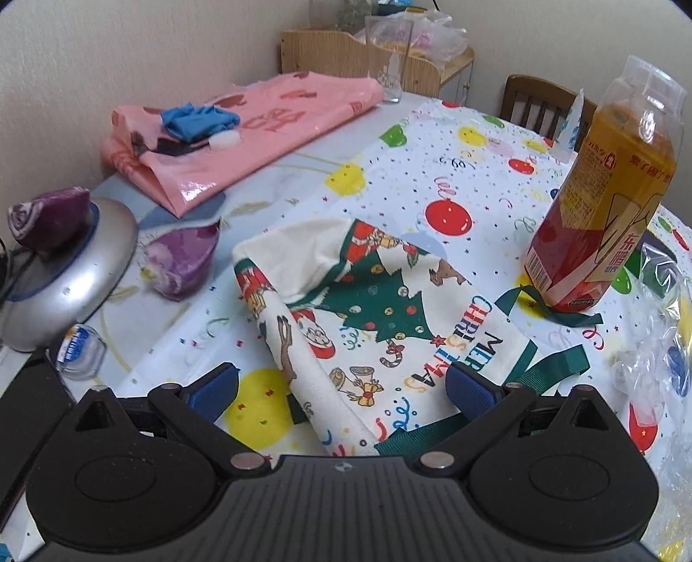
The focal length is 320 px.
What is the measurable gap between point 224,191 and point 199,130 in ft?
0.404

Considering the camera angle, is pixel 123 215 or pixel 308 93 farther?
pixel 308 93

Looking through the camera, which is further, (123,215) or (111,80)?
(111,80)

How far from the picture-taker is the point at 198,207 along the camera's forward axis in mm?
268

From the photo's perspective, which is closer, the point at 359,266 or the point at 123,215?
the point at 359,266

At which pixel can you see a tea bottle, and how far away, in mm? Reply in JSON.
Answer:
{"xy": [601, 203], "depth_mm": 139}

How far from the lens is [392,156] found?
0.329m

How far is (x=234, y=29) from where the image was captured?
1.387ft

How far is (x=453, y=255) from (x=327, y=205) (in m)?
0.110

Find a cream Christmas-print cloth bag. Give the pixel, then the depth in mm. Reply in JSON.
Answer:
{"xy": [363, 320], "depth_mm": 182}

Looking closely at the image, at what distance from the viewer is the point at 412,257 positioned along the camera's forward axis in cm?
18.6

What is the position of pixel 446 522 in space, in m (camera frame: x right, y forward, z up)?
(0.017, 0.041, -0.039)

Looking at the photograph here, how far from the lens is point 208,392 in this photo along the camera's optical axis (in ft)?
0.362

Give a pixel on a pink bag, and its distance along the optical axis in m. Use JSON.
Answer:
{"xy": [242, 130], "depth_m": 0.350}

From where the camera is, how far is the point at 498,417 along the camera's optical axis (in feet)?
0.247

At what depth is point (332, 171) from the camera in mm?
305

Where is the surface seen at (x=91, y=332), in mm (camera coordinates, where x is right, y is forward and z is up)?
(-168, 166, -29)

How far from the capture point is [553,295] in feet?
0.637

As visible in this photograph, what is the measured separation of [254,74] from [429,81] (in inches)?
13.41

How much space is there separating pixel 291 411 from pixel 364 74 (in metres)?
0.576
